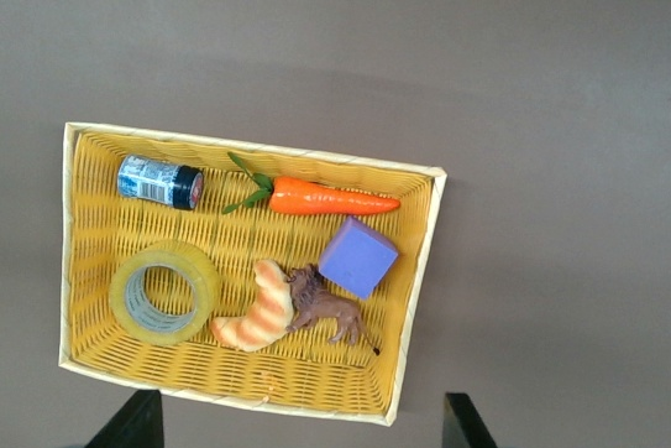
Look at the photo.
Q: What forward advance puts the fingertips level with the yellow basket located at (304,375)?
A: about 38.9cm
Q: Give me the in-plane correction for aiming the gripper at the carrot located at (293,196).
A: left by 3.5cm, then up by 5.4cm
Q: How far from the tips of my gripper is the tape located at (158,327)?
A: about 43.0cm
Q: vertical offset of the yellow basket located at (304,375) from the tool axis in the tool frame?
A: down by 16.0cm
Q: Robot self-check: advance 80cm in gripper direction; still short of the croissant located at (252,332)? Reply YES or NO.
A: NO
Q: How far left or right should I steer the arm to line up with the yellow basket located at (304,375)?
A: left by 2.7cm
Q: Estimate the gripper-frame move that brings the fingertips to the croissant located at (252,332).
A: left by 8.5cm, then down by 10.2cm, then forward by 37.7cm
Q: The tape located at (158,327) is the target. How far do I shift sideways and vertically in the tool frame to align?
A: left by 19.1cm, then down by 9.5cm
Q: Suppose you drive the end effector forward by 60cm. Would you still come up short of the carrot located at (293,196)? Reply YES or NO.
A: NO
